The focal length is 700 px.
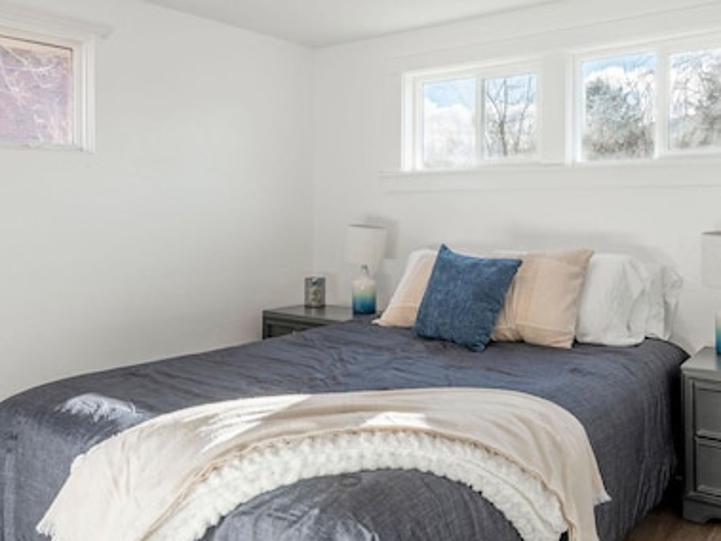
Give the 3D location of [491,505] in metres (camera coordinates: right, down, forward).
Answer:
(0.31, 0.54, 1.65)

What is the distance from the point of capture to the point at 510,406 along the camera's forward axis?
78.6 inches

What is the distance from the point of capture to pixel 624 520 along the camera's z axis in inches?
91.4

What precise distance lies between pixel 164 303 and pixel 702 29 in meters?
3.06

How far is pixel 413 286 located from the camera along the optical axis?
3503 millimetres

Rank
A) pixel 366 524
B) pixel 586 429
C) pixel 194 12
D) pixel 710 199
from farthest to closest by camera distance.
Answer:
pixel 194 12 > pixel 710 199 > pixel 586 429 > pixel 366 524

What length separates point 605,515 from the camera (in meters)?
2.16

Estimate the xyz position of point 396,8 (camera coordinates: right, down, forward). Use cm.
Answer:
(20, -141, 370)

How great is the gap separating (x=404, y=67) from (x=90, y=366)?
2.44 meters

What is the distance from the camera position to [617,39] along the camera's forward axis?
3.36 metres

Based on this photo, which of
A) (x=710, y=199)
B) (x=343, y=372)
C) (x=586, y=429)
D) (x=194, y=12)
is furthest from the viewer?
(x=194, y=12)

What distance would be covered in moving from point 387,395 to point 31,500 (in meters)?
1.03

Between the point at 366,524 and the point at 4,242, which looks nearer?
the point at 366,524

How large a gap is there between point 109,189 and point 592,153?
98.1 inches

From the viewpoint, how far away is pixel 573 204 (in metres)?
3.58

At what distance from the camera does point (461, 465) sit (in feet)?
5.39

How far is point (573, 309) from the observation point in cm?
302

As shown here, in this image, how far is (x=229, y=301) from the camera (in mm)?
4257

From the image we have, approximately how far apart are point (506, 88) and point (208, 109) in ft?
5.65

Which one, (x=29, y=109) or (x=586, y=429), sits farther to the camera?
(x=29, y=109)

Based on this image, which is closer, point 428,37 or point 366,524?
point 366,524

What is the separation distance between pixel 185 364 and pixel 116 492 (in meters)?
1.03

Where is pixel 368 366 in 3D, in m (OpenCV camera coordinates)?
(0.03, 0.36, 2.69)
